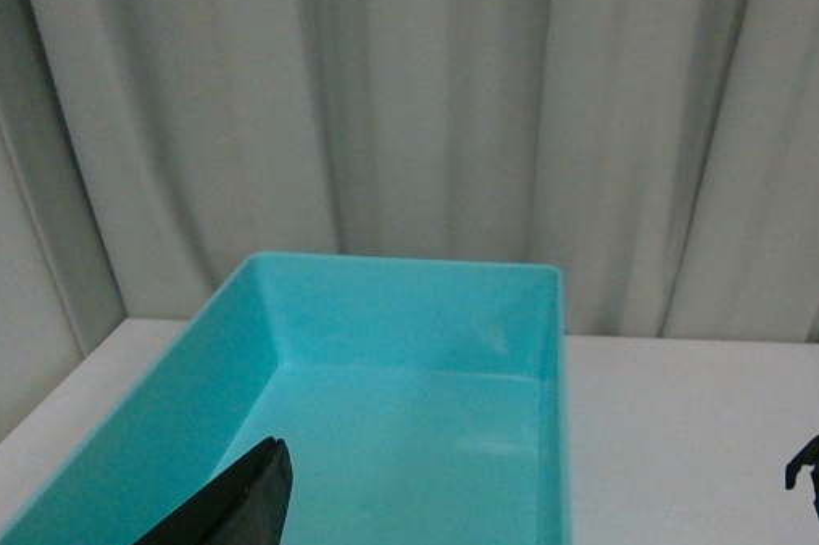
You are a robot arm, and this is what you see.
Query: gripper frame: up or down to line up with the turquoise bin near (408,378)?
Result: down
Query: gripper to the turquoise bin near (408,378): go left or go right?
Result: left
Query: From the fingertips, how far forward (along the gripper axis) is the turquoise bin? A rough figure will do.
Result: about 35cm
